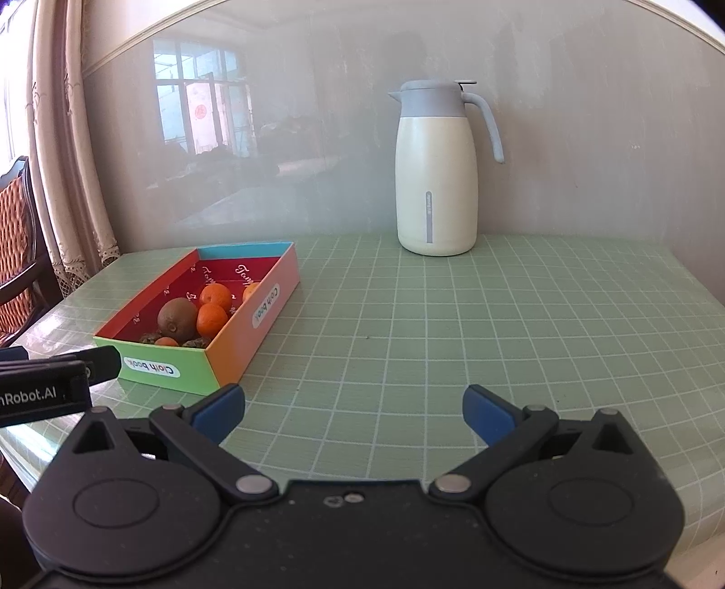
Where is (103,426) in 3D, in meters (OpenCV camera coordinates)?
(-0.067, 0.031, 0.067)

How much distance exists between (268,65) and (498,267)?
1.757 feet

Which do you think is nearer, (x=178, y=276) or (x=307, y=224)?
(x=178, y=276)

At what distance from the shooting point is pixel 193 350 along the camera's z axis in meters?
0.25

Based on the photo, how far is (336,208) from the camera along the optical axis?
0.62m

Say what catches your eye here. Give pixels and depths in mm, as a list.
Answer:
- brown kiwi (177, 316): 339 mm
- cream thermos jug (437, 172): 435 mm
- colourful cardboard box (190, 363): 260 mm

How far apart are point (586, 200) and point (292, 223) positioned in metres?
0.57

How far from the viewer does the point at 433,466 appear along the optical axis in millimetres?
210

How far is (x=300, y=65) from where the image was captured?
0.49 metres

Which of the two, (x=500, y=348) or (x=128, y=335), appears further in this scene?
(x=128, y=335)

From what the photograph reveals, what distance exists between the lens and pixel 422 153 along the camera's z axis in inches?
16.93

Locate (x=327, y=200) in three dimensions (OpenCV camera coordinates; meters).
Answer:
(-0.053, -0.203, 0.612)

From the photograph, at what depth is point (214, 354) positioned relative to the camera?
0.26 metres

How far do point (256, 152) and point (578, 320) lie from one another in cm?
60.4

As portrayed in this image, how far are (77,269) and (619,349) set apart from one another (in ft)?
3.49

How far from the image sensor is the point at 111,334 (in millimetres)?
307

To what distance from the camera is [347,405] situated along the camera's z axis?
0.882 ft

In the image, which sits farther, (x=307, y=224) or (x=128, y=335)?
(x=307, y=224)
